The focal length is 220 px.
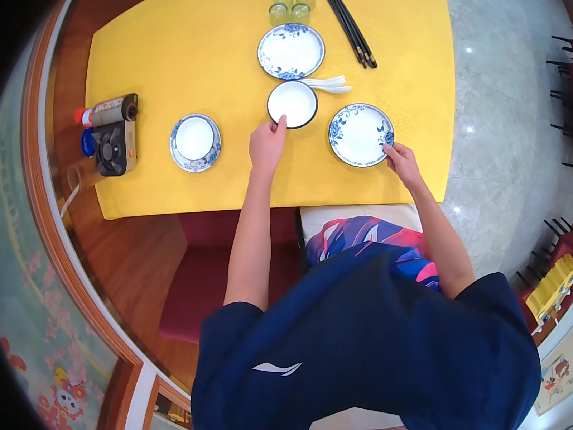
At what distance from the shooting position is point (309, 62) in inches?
17.57

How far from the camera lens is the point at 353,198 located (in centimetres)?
60.3

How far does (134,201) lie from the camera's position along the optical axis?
0.638 m

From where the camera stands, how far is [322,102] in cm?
50.9

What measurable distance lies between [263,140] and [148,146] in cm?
40.8

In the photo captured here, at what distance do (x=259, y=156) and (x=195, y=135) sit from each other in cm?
20.6

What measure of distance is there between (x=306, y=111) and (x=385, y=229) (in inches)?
13.00

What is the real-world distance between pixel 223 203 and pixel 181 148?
0.210 metres

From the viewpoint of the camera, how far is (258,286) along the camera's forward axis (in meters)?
0.377

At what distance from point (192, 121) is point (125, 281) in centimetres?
78.5

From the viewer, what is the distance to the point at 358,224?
0.493 m

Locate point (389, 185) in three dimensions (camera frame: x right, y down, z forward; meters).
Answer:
(0.296, -0.088, 0.581)

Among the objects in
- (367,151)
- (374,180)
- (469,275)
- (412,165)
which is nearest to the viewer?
(469,275)

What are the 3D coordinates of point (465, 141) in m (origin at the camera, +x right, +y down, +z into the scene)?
(1.286, -0.561, 1.143)

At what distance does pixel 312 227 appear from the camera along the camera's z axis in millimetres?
606

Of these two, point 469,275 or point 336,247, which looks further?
point 336,247

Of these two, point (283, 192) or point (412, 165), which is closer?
point (412, 165)

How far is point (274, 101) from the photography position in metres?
0.455

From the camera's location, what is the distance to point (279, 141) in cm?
45.2

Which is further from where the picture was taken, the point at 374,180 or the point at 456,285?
the point at 374,180

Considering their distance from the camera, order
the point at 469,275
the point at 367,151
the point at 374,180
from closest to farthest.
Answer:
the point at 469,275, the point at 367,151, the point at 374,180

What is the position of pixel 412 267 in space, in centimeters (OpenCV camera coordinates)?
(22.9, 9.7, 34.7)

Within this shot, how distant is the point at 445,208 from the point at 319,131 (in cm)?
136.7
